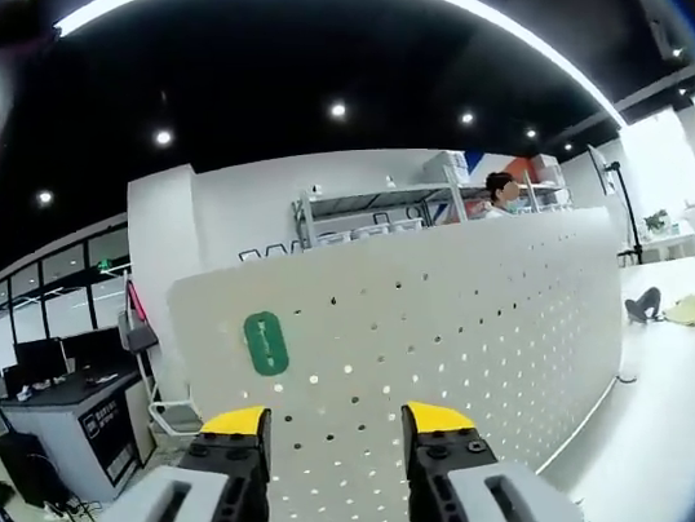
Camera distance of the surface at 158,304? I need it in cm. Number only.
195
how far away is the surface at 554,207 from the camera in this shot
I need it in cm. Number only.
321
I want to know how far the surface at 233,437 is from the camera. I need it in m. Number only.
0.07
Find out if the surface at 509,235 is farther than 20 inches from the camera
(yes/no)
No
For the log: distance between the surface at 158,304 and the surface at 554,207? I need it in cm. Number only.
511
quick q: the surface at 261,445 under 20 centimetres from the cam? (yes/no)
Yes
